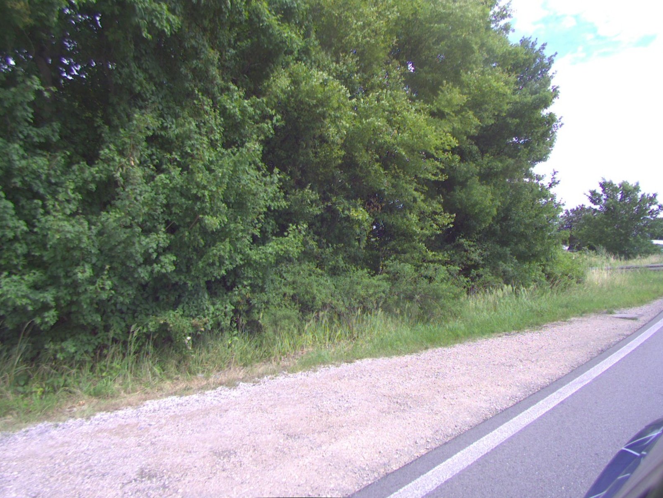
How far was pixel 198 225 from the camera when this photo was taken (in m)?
5.70

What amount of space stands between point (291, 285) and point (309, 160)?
8.36ft

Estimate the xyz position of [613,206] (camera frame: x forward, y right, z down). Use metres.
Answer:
(37.70, 24.54, -3.57)

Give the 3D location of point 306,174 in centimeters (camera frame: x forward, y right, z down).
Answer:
(926, -58, -162)

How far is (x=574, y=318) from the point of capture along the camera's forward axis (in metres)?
9.76

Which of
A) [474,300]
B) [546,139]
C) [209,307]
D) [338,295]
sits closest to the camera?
[209,307]

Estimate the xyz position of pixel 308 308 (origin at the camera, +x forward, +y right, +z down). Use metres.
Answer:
(8.68, -0.51, 1.21)

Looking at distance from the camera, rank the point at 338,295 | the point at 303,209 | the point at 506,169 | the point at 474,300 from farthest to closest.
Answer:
the point at 506,169, the point at 474,300, the point at 338,295, the point at 303,209

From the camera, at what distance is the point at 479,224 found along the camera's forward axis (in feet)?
41.5

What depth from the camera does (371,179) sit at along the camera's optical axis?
31.0 feet

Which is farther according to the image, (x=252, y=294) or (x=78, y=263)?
(x=252, y=294)

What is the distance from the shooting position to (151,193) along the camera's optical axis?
5.85m

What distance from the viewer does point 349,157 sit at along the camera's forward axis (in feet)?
33.6

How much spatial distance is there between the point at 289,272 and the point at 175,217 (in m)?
3.62

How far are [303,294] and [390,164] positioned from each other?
4.49m

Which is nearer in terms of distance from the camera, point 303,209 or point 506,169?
point 303,209

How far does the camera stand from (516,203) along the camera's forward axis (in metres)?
13.2

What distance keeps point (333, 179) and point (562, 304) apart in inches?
265

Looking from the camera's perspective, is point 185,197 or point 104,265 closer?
point 104,265

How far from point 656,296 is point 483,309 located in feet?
23.1

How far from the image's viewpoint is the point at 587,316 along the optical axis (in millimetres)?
9871

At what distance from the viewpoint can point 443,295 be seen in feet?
29.0

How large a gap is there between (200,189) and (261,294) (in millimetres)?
2737
